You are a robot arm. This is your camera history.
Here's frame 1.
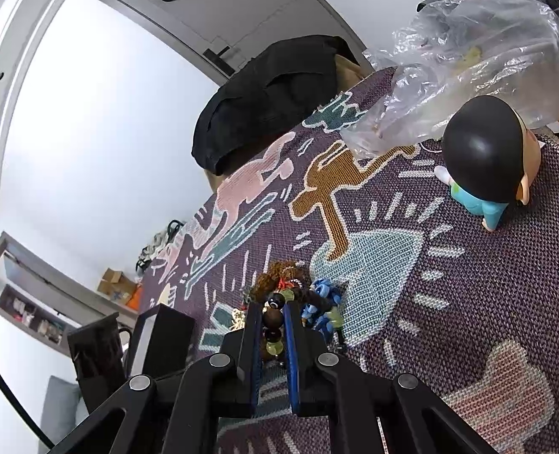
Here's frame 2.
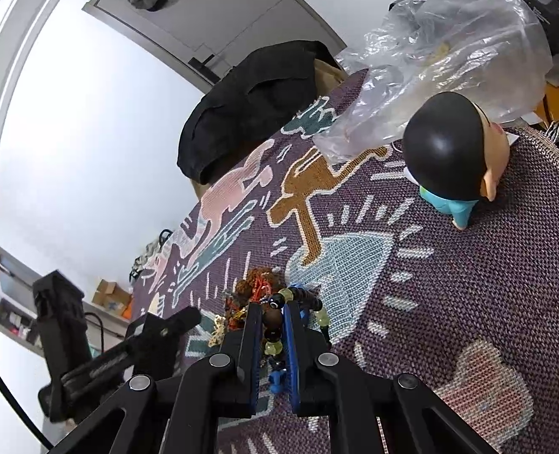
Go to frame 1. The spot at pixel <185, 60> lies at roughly 4.3 ft from the camera.
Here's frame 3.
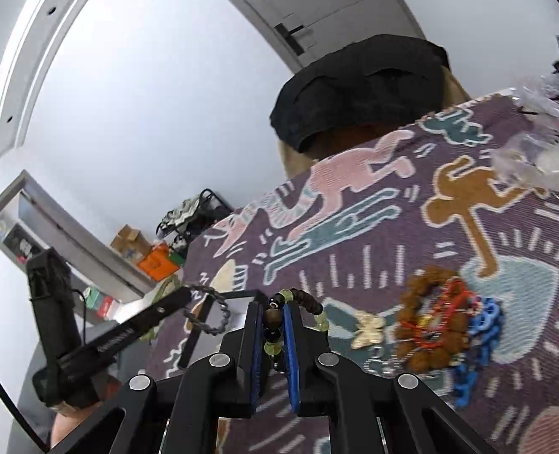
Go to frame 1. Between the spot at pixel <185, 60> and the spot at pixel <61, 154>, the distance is 4.2 ft.
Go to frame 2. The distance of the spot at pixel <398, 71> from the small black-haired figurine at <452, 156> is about 0.4 ft.
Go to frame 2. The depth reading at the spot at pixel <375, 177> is 0.8 ft.
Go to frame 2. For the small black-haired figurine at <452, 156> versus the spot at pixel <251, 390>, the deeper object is the small black-haired figurine at <452, 156>.
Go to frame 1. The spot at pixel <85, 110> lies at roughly 4.5 ft from the camera.
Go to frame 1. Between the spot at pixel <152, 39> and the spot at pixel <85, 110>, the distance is 2.3 ft.
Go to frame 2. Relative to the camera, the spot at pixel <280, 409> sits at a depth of 0.5 ft.
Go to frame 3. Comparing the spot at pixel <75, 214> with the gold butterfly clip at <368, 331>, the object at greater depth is the spot at pixel <75, 214>.
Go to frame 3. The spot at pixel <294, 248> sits 1.3 ft from the camera.
